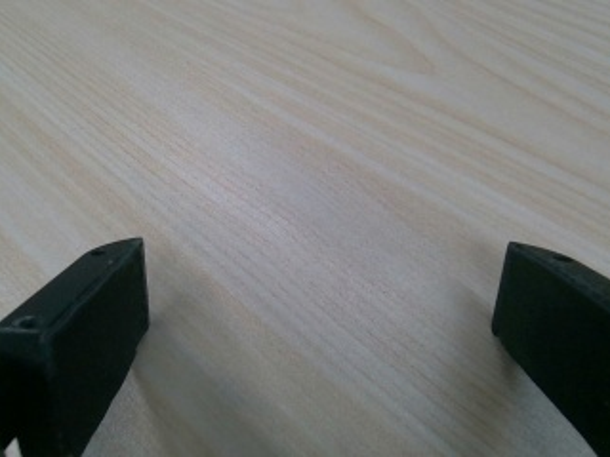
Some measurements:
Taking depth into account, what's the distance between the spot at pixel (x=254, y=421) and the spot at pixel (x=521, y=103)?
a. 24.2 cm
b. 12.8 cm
b
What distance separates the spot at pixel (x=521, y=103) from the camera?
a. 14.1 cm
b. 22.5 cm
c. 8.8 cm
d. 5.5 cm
a
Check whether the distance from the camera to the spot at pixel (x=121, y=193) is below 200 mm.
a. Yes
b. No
a
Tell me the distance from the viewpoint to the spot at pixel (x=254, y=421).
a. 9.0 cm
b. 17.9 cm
a
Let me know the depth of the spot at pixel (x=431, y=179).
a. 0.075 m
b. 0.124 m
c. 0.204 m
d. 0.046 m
b
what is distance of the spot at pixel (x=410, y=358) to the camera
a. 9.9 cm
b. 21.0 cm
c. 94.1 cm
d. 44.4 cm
a
